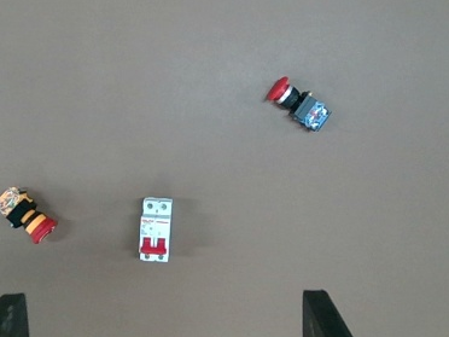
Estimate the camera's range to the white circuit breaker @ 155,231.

approx. 56.7 cm

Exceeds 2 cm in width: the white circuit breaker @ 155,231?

yes

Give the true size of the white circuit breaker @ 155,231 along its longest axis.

approx. 7.7 cm

